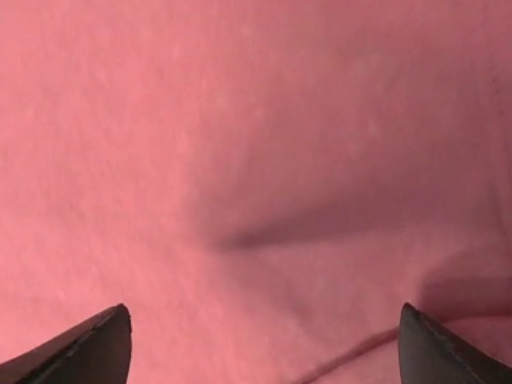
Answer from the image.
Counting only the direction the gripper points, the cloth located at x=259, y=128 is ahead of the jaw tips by 35 millimetres.
